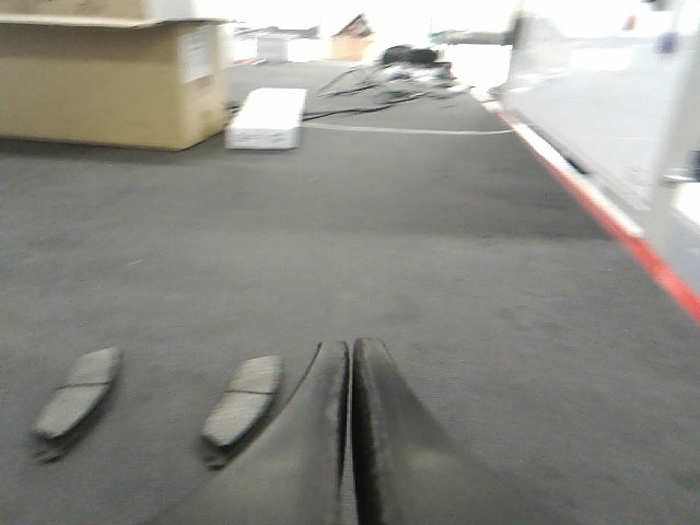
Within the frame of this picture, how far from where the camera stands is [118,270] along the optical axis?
620 millimetres

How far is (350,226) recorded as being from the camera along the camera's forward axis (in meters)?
0.77

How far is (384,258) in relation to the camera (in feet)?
2.21

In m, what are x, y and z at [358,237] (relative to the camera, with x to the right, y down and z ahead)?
(0.007, -0.010, 0.731)

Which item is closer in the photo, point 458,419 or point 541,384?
point 458,419

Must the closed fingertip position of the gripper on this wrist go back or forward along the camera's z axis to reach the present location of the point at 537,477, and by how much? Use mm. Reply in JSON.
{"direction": "forward", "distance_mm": 246}

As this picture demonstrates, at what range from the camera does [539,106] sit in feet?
4.67

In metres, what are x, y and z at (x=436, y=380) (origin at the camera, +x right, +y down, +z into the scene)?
(0.070, 0.113, 0.455)

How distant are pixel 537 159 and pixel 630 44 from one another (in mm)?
301

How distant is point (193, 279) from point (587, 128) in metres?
0.83

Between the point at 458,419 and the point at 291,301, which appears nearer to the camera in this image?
the point at 458,419

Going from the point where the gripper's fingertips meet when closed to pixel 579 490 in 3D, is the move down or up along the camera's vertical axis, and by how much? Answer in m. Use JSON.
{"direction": "down", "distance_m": 0.130}

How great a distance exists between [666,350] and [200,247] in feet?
1.72

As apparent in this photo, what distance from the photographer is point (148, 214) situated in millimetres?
786

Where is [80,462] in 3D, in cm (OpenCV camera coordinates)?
(-18.2, 14.5, 36.6)

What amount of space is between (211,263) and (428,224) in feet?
1.04

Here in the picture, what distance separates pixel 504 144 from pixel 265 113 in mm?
577

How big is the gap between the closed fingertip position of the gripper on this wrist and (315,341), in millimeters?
387

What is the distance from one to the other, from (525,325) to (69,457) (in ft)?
1.33

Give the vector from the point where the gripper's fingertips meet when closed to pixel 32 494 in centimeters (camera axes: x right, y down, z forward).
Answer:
(-20.1, 12.6, 22.0)

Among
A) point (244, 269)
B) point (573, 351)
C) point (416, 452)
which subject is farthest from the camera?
point (244, 269)

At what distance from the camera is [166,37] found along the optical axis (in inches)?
41.31

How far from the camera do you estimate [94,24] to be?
993mm

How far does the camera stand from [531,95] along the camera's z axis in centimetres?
151.5

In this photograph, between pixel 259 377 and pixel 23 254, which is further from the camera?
pixel 23 254

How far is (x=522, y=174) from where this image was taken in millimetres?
1054

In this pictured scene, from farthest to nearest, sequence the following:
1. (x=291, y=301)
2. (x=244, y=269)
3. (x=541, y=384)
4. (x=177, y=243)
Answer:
(x=177, y=243), (x=244, y=269), (x=291, y=301), (x=541, y=384)
